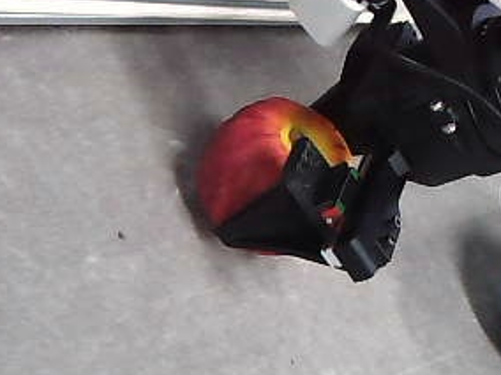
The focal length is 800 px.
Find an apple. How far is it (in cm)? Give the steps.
Location: (251, 147)
Edges: (198, 182), (329, 119)
Apparent span = sqrt((329 - 198)^2 + (182 - 119)^2) = 145 px
Real span: about 6.9 cm
Depth = focal length * real span / apparent span = 800 * 6.9 / 145 = 38.1 cm
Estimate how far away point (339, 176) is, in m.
0.349
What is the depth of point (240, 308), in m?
0.397
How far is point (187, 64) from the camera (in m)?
0.451
